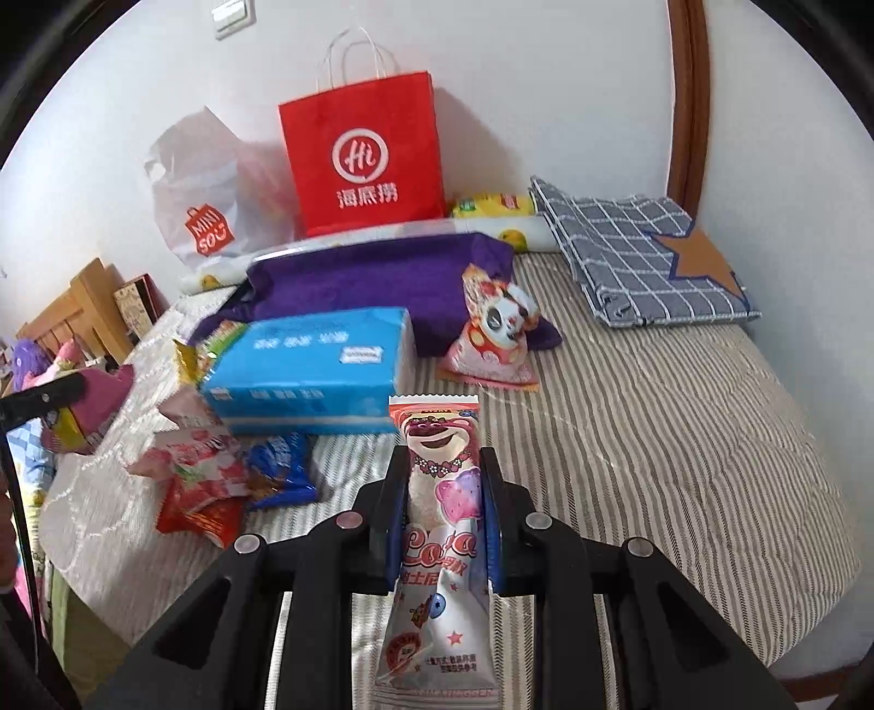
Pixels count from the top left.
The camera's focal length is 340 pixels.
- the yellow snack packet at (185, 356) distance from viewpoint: 9.6 inches
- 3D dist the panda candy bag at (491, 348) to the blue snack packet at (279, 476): 6.6 inches
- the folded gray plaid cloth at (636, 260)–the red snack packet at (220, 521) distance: 19.2 inches
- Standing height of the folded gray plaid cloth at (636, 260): 3.1 inches
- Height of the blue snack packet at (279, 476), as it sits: 0.7 inches
